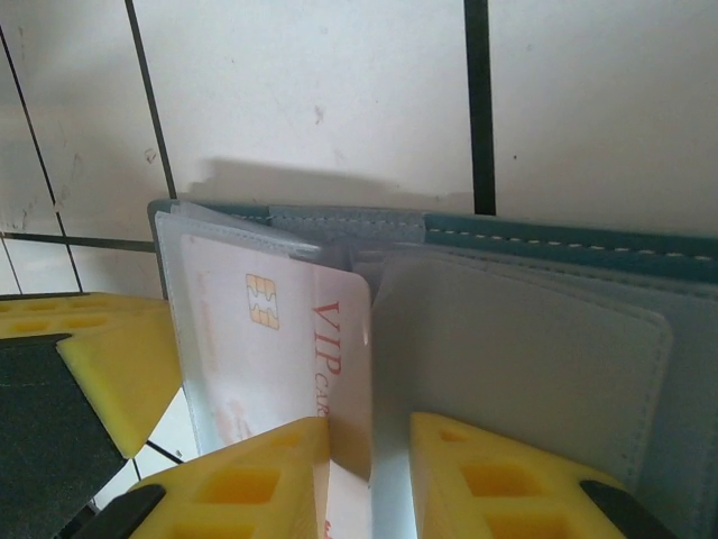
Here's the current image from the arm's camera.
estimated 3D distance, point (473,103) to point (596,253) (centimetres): 3.1
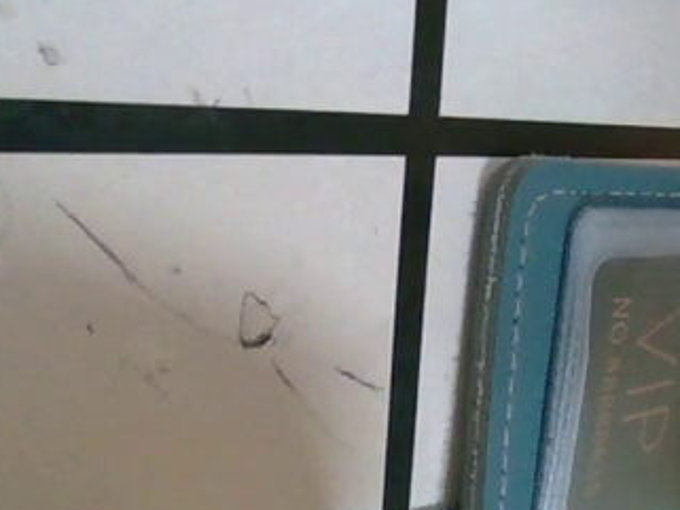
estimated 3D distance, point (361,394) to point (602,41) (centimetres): 4.9
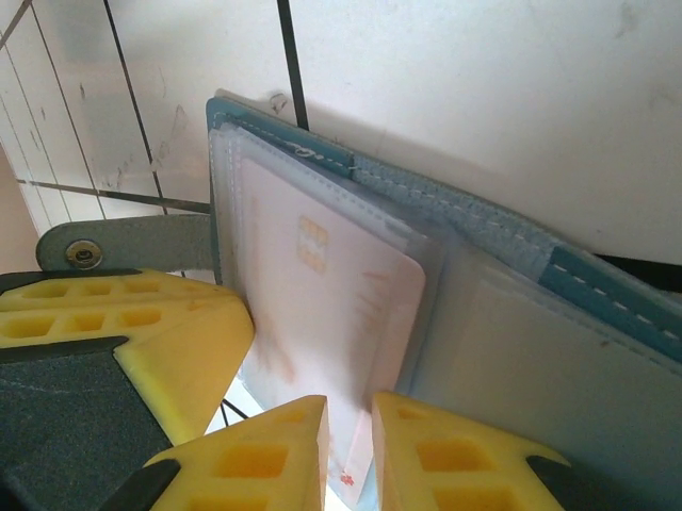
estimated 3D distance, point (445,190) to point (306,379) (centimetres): 6.7
